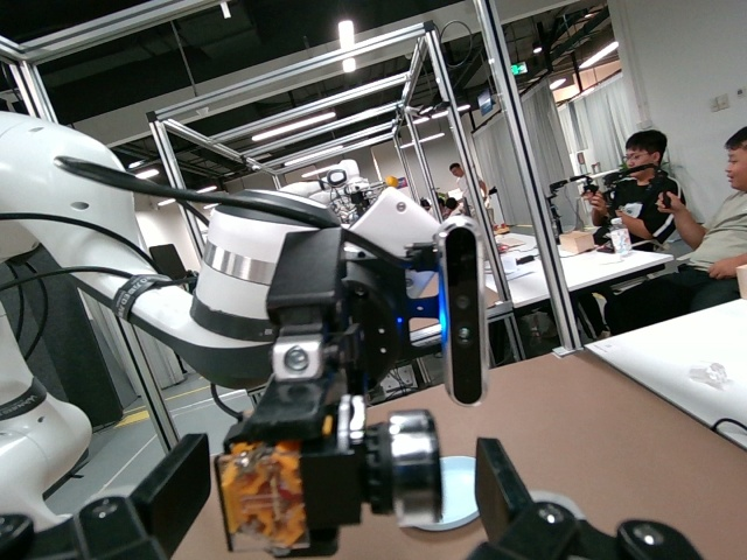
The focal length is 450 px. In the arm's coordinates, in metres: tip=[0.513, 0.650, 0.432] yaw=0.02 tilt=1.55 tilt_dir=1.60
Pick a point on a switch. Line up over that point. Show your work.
Switch: at (332, 478)
Where the gripper would land: below the picture
Offset right in the picture ~ -0.013 m
Offset up in the picture ~ 0.011 m
Picture right, in the arm's axes = (cos(yaw), sin(yaw)) = (cos(0.02), sin(0.02)) = (1.000, 0.020)
Picture up, in the arm's axes = (-sin(yaw), cos(yaw)) = (-0.020, 1.000)
Move = offset right * picture right + offset up * picture up = -0.013 * (1.000, 0.020) + 0.011 * (-0.020, 1.000) = (-0.013, 0.011) m
Goal = tip + move = (0.513, 0.650) + (-0.013, 0.011) = (0.500, 0.661) m
Length of the move = sqrt((-0.013)**2 + 0.011**2) = 0.017 m
Lined up to begin with (within 0.02 m)? 0.017 < 0.02, so yes
